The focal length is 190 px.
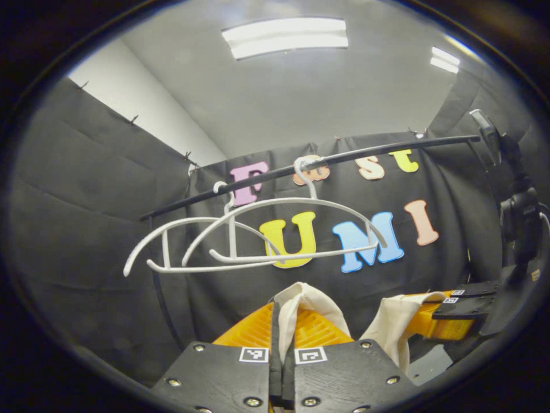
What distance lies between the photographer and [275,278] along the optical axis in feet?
2.85

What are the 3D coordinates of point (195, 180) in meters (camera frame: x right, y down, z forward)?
(-0.647, -0.243, 1.384)

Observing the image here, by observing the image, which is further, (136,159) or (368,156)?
(136,159)

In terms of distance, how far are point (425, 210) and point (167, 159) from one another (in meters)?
1.76

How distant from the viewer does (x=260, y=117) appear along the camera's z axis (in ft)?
6.93

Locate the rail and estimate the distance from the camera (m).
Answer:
(315,163), 0.349 m

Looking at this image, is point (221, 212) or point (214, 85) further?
point (214, 85)

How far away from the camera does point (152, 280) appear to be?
77.3 centimetres

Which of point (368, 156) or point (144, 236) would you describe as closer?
point (368, 156)

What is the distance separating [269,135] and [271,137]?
0.06m

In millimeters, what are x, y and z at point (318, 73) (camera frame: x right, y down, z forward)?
(468, -1668, 1473)

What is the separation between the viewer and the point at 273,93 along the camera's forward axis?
69.91 inches

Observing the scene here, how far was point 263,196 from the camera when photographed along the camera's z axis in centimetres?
116.9

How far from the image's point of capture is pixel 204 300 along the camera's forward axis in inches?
36.19

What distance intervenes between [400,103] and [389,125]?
46.3 cm

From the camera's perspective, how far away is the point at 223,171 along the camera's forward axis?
53.60 inches

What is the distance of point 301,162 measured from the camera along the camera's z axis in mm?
354

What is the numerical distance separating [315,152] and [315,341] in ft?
3.99
